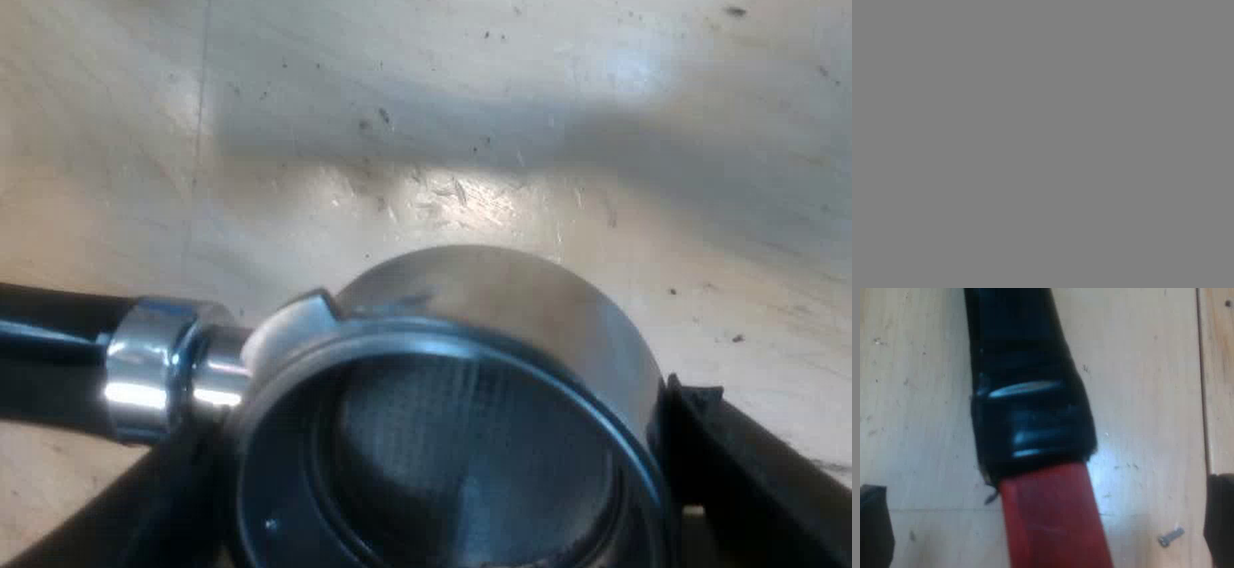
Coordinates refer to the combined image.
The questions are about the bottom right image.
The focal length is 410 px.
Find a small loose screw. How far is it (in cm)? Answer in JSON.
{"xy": [1171, 535], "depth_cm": 20.0}
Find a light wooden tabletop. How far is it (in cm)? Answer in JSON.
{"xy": [891, 379], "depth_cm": 23.0}
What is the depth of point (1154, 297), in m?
0.235
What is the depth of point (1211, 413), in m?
0.215
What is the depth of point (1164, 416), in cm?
21.6
